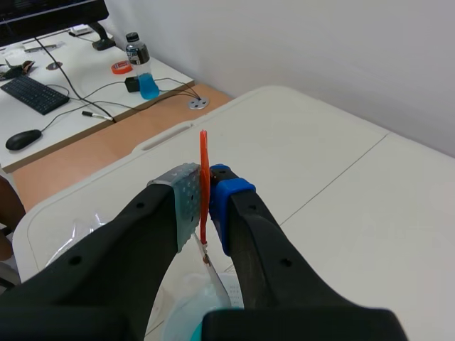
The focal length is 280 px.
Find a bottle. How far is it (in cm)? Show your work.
Position in the image: (138, 55)
Opposite edges: (130, 32), (152, 98)
Span in the image = √((152 − 130)² + (98 − 32)²) = 70 px
Real span ≈ 22.5 cm
Distance = focal length × real span ÷ span in the image = 280 × 22.5 ÷ 70 = 90.0 cm
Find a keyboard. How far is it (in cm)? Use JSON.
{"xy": [33, 94], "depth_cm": 108.9}
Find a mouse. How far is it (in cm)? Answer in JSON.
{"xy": [21, 140], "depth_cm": 86.5}
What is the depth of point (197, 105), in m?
0.967
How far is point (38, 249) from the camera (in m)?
0.360
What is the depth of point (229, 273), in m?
0.322
